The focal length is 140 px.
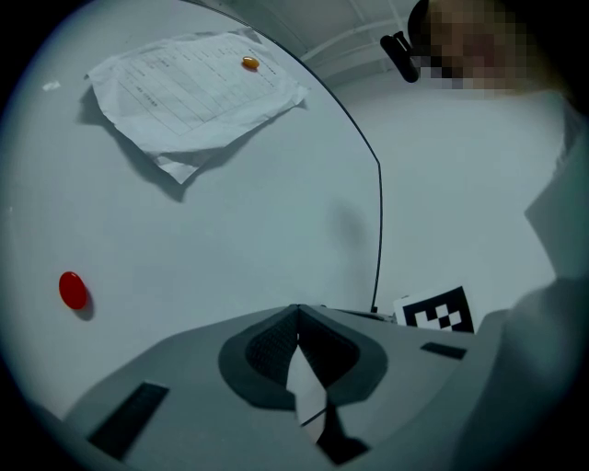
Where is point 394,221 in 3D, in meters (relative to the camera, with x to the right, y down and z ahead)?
(0.486, -0.075, 0.600)

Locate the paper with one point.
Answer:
(193, 93)

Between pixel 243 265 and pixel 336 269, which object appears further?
pixel 336 269

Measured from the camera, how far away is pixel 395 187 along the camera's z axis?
0.633 meters

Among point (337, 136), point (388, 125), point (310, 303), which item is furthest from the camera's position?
point (388, 125)

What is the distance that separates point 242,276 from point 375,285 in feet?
1.369

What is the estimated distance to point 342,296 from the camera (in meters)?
0.254

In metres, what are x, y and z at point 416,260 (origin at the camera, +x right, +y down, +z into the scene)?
(0.537, 0.109, 0.499)

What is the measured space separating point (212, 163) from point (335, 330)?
6.44 inches

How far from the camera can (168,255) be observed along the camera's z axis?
0.088 metres

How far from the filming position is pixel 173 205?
0.091 m

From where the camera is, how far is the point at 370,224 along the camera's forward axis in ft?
1.208

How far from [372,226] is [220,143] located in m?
0.403

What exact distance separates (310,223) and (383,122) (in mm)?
1178

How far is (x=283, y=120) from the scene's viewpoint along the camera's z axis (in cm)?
17.1

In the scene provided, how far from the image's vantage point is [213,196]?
0.114 m

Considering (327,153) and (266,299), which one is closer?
(266,299)

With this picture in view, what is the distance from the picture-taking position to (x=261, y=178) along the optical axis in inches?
5.81
